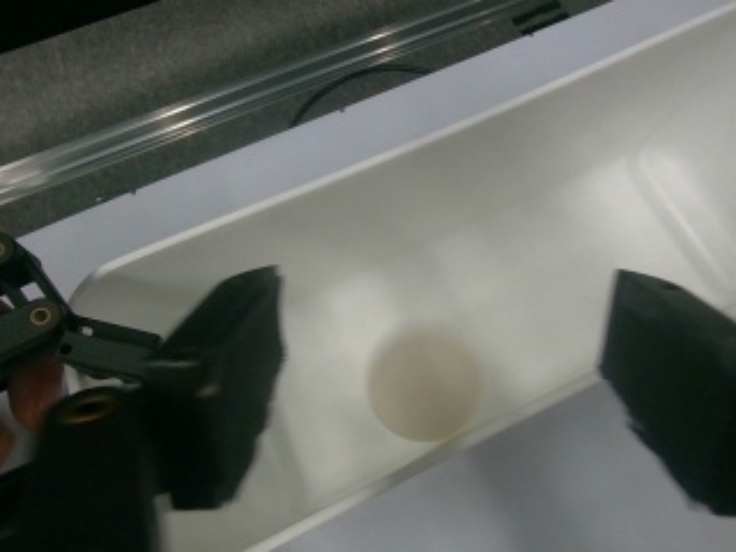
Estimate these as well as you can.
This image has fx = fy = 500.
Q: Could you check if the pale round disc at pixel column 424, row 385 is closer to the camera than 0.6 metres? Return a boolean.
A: true
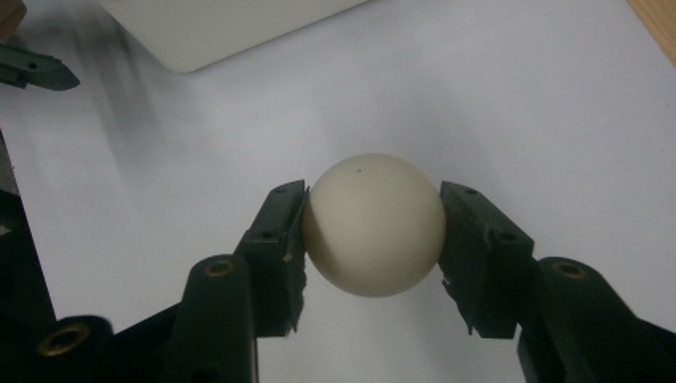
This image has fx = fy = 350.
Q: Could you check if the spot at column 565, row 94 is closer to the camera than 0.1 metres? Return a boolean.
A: false
